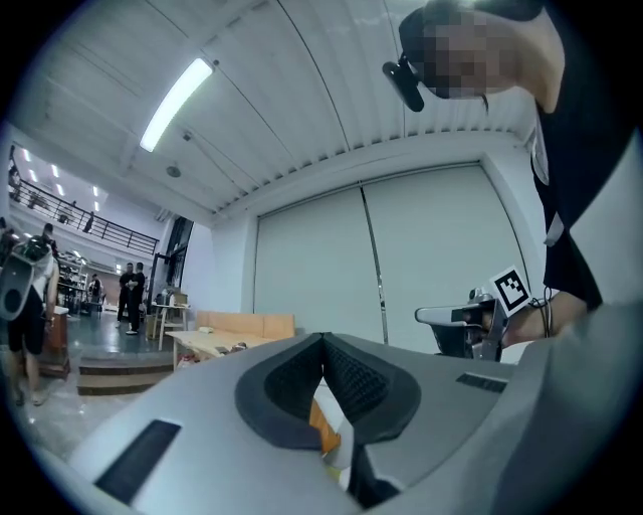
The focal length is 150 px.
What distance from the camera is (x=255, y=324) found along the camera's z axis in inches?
66.75

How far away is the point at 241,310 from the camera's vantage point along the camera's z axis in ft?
6.25

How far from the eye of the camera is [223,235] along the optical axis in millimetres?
2520

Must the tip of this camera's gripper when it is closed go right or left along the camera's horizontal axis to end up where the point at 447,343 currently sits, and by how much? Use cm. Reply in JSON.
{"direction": "right", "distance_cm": 20.7}

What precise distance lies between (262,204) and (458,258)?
271.7 cm

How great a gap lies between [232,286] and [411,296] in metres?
2.31

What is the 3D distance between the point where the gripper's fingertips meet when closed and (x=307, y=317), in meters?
1.74

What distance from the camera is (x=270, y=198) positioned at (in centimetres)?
219.1

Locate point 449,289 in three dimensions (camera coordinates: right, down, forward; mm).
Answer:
(1277, 288, 1226)

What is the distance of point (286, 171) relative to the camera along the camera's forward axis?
201.9 centimetres

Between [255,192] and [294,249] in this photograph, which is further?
[255,192]

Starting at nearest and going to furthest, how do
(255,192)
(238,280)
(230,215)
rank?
(238,280), (255,192), (230,215)

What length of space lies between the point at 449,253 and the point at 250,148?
2592mm

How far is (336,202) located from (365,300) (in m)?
1.30

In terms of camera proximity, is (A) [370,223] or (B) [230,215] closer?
(A) [370,223]

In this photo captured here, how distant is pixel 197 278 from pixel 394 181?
150.05 inches

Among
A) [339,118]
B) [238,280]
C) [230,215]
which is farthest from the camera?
[230,215]

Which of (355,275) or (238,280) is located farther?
(238,280)

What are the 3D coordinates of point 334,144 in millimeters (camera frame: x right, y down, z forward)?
(175, -1451, 1640)

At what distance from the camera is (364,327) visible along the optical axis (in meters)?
1.46

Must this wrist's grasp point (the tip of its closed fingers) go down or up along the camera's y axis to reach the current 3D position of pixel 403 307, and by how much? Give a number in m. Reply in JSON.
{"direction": "down", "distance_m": 0.417}

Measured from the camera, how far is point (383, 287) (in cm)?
149.5

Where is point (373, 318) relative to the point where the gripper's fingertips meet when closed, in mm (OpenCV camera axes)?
(533, 542, 1342)

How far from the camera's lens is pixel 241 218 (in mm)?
2414

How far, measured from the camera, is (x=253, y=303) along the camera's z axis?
2098 millimetres

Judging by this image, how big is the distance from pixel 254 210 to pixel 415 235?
7.905 ft

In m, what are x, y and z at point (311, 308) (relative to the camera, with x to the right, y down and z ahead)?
(-0.095, 0.566, 1.735)
